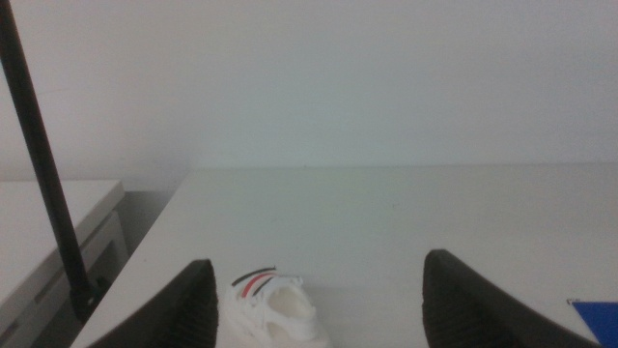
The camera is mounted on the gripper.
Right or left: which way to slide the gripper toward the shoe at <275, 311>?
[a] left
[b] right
[a]
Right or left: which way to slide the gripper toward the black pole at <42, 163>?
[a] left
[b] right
[a]
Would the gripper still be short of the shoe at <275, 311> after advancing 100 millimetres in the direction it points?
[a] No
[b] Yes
[b]
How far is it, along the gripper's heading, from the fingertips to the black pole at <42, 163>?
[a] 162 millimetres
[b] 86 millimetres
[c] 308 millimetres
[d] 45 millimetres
[c]
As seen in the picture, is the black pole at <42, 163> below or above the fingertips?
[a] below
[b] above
[b]
